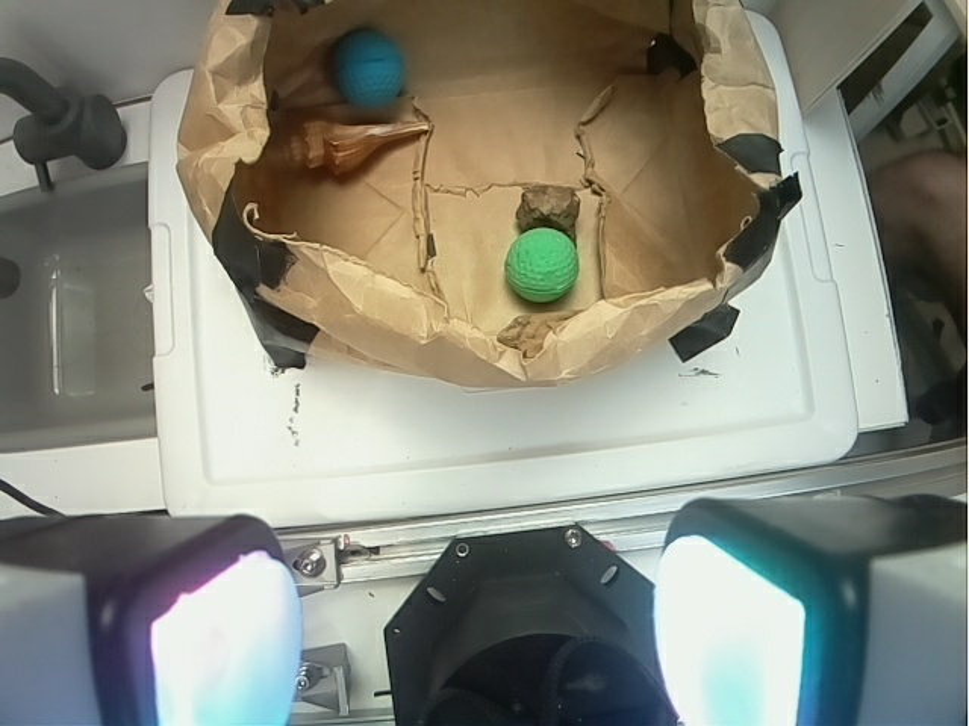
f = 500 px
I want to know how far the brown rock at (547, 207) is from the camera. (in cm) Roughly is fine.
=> Roughly 28cm.
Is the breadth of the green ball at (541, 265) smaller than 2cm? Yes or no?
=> No.
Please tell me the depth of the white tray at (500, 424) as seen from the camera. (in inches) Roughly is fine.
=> Roughly 12in.
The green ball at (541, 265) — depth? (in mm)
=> Roughly 267mm.
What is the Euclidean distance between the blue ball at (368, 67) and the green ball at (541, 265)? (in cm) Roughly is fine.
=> Roughly 15cm.
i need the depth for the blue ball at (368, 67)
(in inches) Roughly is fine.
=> Roughly 11in.
